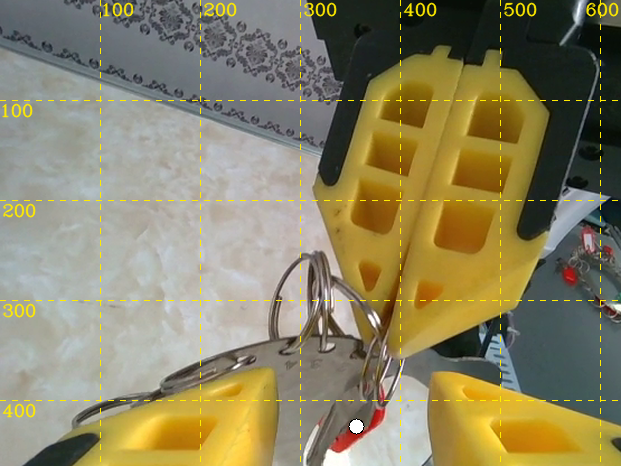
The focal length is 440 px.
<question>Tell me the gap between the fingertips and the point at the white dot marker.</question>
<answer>0.9 inches</answer>
